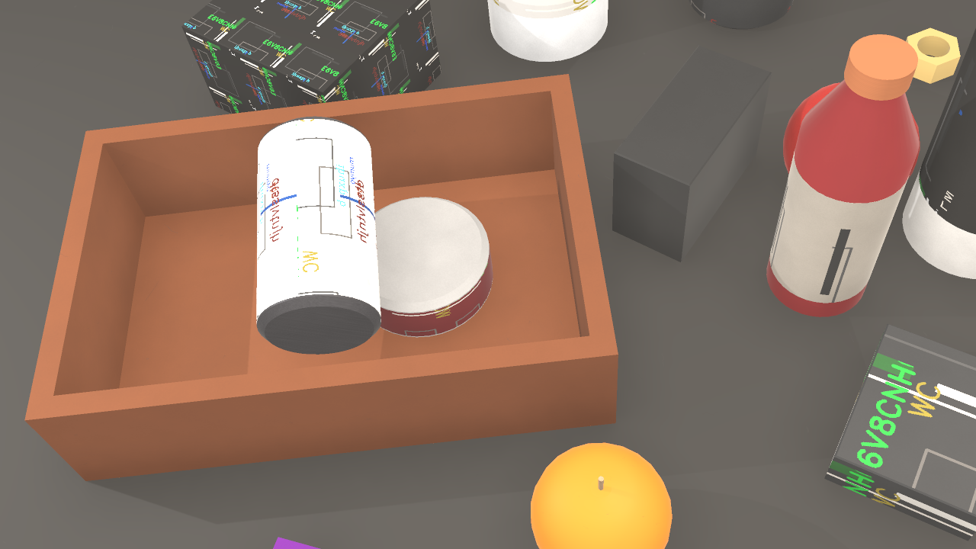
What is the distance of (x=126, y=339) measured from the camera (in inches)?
24.44

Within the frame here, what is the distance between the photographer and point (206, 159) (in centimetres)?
63.7

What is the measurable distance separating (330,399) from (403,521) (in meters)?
0.081

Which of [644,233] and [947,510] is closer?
[947,510]

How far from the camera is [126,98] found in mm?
749

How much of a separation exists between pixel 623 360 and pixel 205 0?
462mm

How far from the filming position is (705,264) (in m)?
0.619

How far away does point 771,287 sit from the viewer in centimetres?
60.3

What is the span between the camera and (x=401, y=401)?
52.4 centimetres

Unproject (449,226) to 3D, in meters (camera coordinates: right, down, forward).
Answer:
(-0.023, -0.029, 0.605)

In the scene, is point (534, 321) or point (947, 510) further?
point (534, 321)

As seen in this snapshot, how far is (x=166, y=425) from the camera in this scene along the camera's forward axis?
1.725 ft

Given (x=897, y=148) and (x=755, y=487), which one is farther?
(x=755, y=487)

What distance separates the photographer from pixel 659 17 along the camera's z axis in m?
0.750

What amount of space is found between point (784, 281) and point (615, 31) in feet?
0.839

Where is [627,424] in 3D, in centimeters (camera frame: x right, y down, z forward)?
(7.8, 8.3, 56.2)

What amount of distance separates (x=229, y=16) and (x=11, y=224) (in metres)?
0.205
